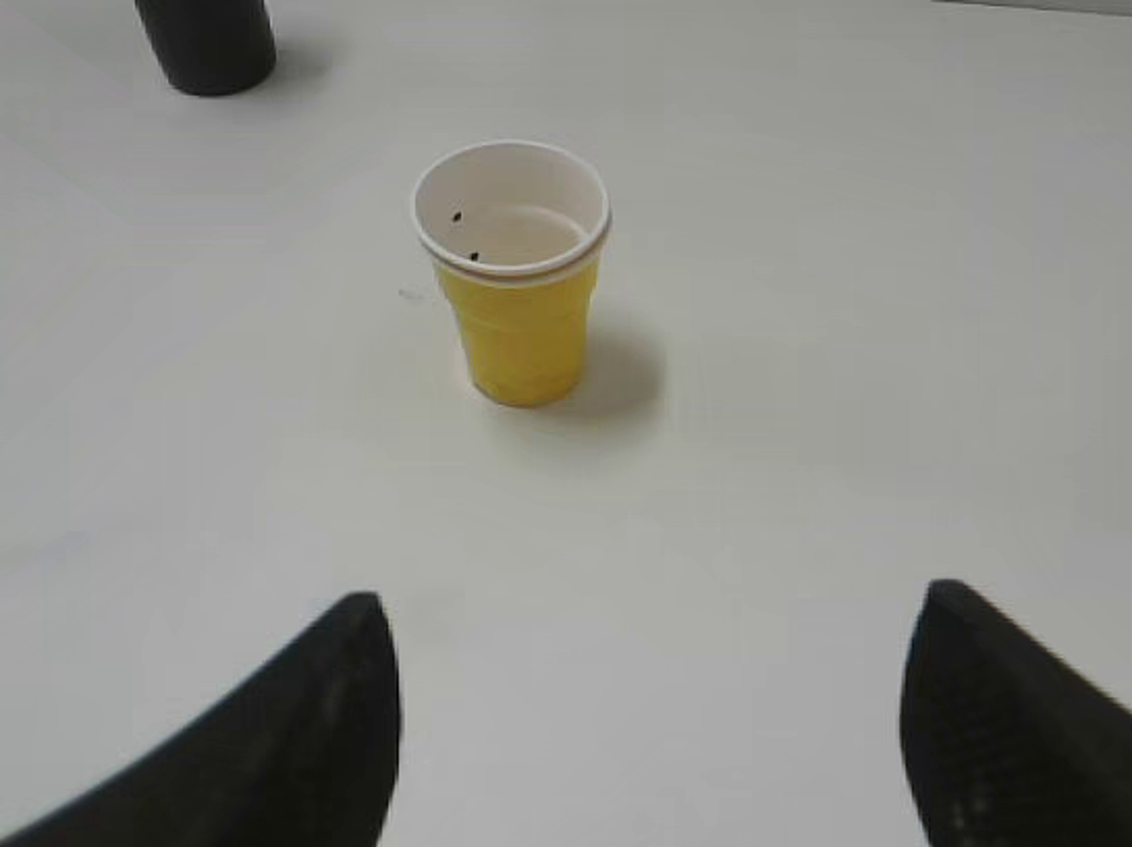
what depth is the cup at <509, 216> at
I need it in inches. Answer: Roughly 15 inches from the viewpoint.
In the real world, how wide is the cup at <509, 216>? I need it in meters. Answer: About 0.06 meters.
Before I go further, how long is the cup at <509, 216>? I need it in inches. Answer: It measures roughly 4 inches.
